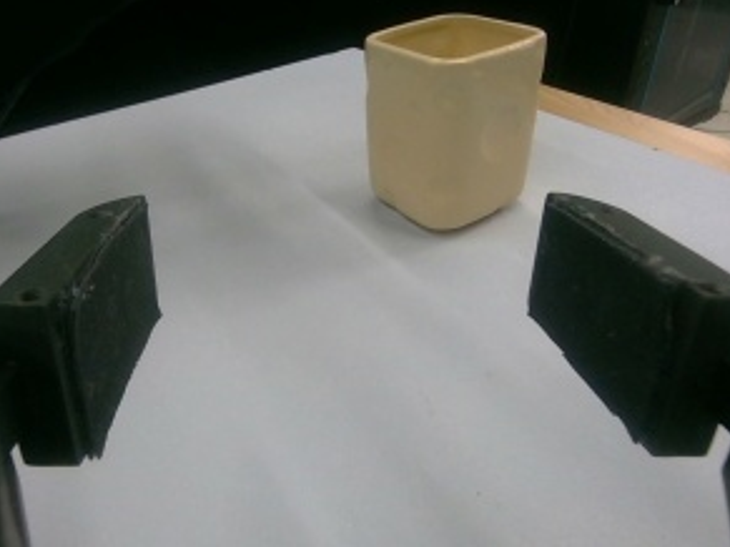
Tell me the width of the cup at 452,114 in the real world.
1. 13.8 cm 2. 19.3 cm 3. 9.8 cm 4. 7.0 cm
3
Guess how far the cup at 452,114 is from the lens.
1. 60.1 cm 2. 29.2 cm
2
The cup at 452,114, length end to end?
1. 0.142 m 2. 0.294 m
1
